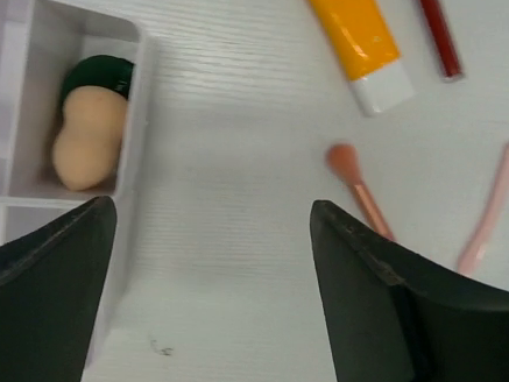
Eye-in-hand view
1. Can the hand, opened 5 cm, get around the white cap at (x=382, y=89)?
Yes.
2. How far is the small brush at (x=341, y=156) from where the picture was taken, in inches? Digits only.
12
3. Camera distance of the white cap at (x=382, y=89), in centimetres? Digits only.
28
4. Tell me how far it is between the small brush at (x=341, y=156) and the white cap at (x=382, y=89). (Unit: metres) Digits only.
0.05
